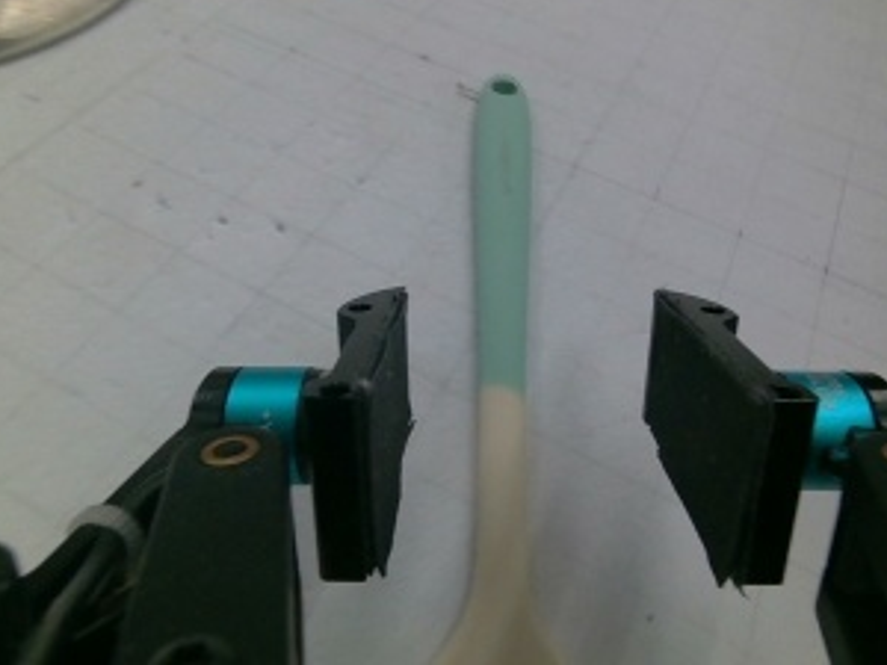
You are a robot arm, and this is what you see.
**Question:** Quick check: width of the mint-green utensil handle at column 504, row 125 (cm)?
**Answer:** 1.3 centimetres

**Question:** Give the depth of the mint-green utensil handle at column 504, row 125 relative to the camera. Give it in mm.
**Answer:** 183 millimetres

